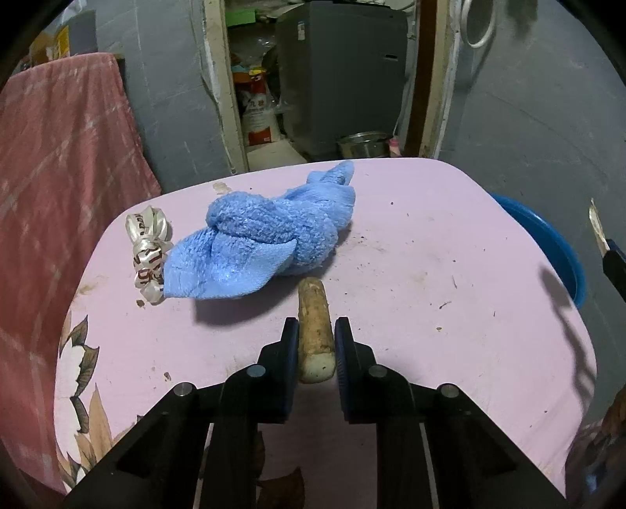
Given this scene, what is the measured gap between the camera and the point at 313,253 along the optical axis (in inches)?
4.96

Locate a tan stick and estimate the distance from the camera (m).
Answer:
[315,329], 0.109 m

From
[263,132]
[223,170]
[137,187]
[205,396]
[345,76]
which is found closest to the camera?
[205,396]

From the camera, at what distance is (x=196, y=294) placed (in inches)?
3.65

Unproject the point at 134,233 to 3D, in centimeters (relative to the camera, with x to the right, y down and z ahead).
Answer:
(-14.1, -2.4, 14.8)

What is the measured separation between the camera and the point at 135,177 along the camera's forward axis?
1.166ft

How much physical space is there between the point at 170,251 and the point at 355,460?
0.134 metres

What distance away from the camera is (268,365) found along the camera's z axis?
3.24 inches

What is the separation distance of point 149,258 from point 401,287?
156mm

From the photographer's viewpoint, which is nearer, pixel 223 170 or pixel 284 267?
pixel 284 267

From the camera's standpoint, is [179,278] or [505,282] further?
[505,282]

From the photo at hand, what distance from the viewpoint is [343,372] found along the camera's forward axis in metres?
0.081

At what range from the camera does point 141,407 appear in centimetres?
9.0

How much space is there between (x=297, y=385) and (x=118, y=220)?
10.08 inches

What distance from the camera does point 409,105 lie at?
0.880 m

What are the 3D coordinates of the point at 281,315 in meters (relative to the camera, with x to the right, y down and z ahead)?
(-0.018, 0.029, 0.132)

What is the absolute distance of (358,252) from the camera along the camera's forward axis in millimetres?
162

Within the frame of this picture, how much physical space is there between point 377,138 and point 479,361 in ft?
3.174
